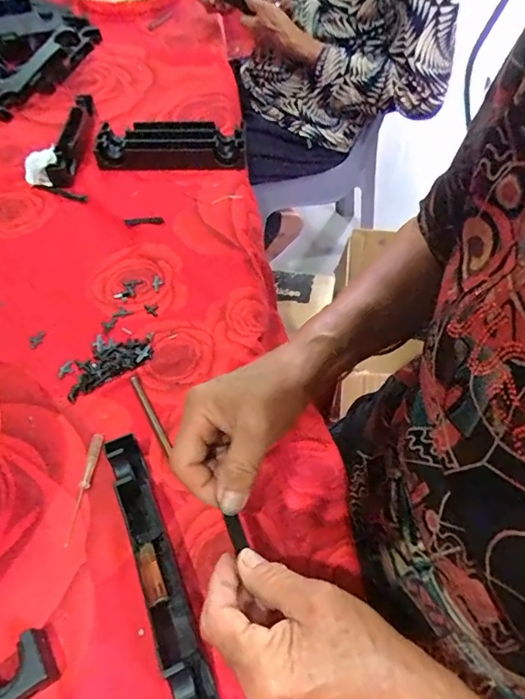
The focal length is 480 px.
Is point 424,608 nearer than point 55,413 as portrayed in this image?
Yes

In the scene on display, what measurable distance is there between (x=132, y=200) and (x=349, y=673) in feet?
1.820

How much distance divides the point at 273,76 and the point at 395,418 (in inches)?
28.47

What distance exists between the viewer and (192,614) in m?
0.305

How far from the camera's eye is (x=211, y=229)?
564 millimetres

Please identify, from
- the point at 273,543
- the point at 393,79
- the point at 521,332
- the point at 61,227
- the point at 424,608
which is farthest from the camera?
the point at 393,79

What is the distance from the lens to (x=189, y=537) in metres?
0.337

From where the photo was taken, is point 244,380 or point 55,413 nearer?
point 244,380

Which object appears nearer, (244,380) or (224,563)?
(224,563)

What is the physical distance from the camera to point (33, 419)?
1.346ft

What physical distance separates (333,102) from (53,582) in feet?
2.626

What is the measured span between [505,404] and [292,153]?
2.465ft

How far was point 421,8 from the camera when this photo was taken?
66.5 cm

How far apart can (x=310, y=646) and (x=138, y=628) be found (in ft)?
0.452

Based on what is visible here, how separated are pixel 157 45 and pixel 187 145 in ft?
1.251

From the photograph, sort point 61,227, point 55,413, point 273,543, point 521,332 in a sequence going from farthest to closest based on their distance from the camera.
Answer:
point 61,227, point 55,413, point 273,543, point 521,332

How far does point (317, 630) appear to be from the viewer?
225mm

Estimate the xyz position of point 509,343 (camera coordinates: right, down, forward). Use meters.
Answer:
(0.114, -0.003, 0.222)

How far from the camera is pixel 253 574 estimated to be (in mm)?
262

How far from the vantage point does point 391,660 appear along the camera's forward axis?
21.8 centimetres

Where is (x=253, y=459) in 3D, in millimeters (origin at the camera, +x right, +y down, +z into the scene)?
(-5, 66, 289)

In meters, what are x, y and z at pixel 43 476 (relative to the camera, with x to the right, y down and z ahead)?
(-0.168, 0.098, 0.367)

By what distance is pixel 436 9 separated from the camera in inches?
26.13
